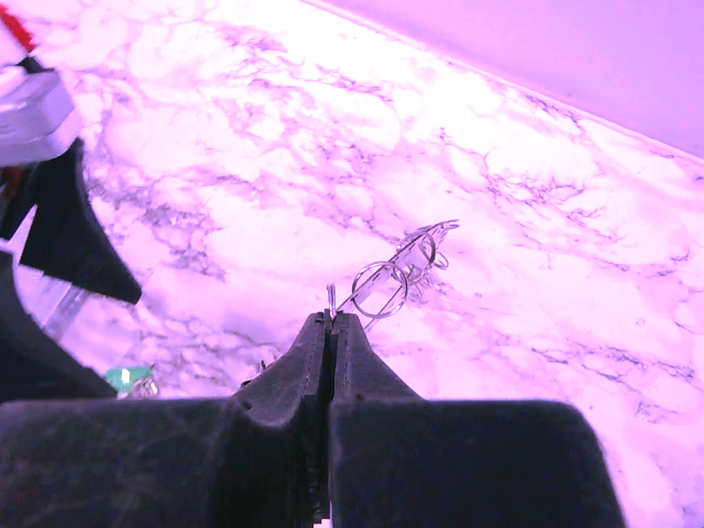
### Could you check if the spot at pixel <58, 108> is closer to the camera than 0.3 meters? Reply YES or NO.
YES.

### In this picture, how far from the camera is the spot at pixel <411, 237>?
0.403 meters.

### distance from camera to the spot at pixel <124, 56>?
0.518 meters.

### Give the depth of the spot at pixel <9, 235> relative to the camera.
0.229 meters.

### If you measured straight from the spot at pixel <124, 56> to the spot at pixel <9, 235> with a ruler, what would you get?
0.386 meters.

